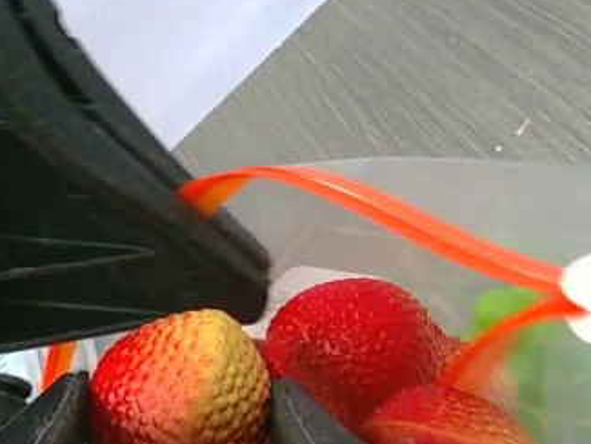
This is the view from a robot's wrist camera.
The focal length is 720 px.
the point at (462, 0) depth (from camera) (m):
0.529
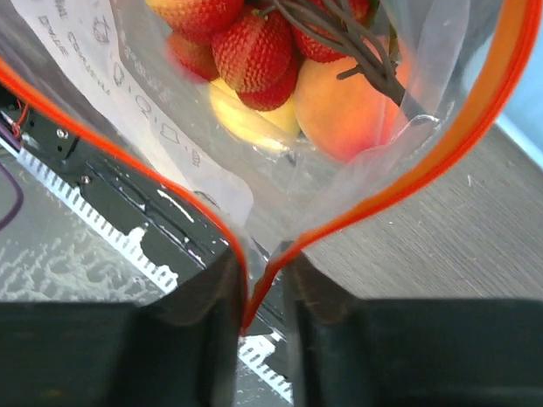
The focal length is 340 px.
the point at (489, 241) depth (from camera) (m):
0.289
